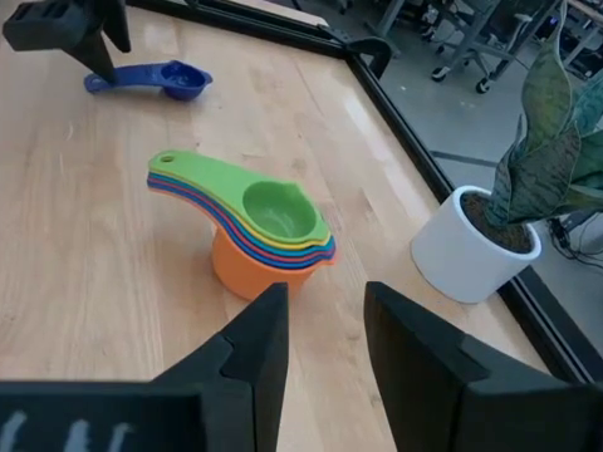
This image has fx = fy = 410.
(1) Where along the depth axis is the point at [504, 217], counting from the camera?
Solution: 14.3 inches.
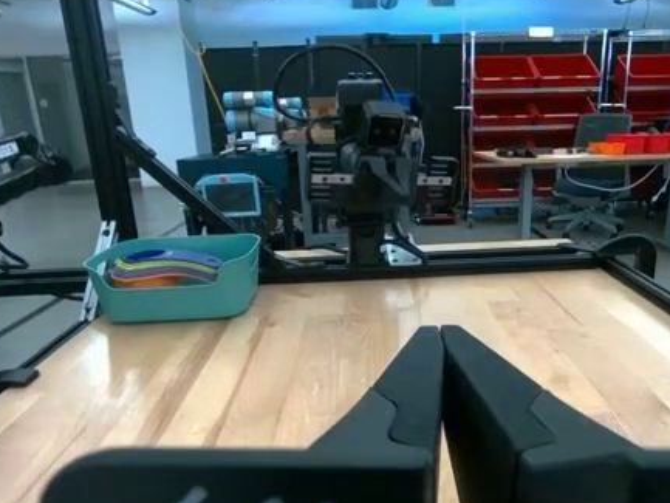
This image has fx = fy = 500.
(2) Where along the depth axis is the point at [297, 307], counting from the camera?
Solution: 25.5 inches.
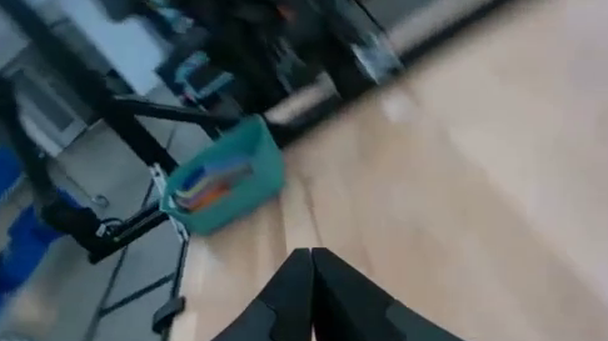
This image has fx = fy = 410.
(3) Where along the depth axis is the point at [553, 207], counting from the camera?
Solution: 13.6 inches.
